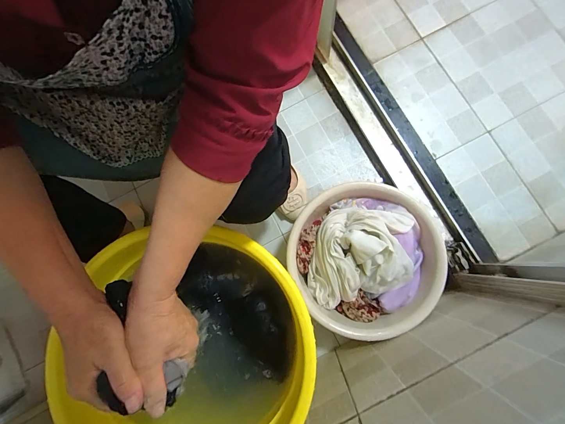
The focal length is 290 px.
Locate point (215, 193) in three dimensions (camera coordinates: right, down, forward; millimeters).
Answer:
(-62, -17, 269)

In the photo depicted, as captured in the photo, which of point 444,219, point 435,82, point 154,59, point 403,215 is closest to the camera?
point 154,59

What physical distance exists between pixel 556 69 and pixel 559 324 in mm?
718

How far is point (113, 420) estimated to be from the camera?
42.2 cm

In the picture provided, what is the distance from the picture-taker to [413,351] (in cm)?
48.0

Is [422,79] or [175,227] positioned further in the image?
[422,79]

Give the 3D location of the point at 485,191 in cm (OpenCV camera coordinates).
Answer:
(48.9, -5.0, 69.5)

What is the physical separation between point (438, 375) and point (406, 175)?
45.7 cm

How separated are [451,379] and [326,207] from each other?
40.1cm

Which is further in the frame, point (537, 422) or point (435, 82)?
point (435, 82)

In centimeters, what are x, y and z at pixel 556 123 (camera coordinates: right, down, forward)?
(70.4, -22.7, 73.8)

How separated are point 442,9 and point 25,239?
1.069 meters

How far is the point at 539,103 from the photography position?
28.50 inches

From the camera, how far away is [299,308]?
0.383m

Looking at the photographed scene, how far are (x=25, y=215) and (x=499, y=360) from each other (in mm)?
553

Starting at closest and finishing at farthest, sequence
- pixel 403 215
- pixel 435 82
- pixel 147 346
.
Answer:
pixel 147 346 → pixel 403 215 → pixel 435 82

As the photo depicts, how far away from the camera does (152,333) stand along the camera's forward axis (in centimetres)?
28.5

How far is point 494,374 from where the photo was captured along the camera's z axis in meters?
0.341

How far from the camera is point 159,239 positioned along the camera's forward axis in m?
0.279

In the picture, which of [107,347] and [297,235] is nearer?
[107,347]

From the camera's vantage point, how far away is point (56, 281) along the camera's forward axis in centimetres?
27.3

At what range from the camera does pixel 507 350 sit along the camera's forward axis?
36.8 cm

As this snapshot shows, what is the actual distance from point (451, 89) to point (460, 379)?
686mm
